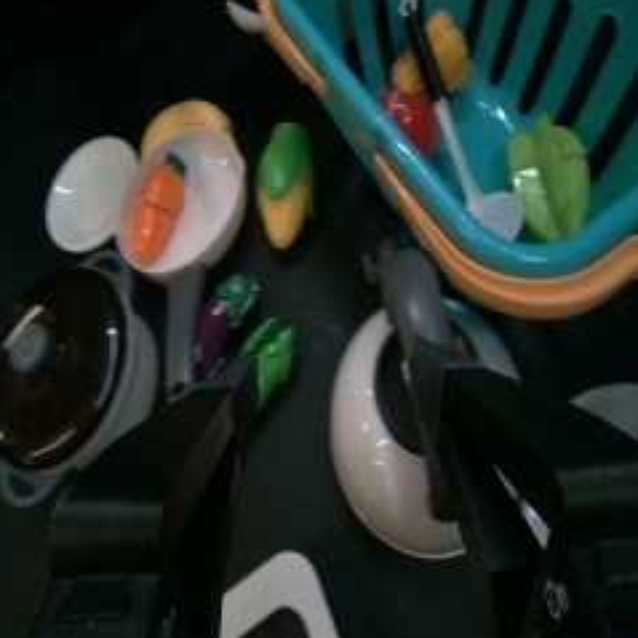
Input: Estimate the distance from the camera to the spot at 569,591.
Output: approximately 3 inches
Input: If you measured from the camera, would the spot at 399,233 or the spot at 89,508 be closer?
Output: the spot at 89,508
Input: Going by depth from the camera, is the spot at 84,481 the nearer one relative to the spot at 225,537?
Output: yes
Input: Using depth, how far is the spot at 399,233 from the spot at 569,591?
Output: approximately 9 inches
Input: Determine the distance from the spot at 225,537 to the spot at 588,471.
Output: approximately 3 inches
